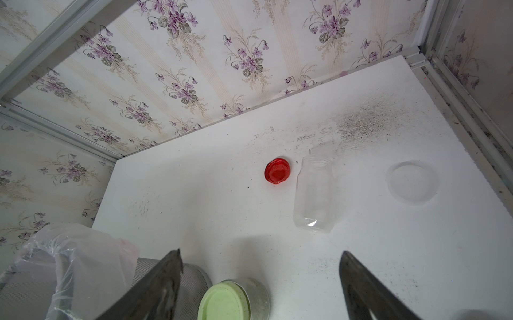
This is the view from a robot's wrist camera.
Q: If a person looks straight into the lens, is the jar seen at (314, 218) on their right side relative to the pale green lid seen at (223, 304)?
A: No.
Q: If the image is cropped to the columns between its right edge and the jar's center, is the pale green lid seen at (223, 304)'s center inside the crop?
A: No.
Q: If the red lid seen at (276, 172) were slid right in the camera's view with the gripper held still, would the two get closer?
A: No.
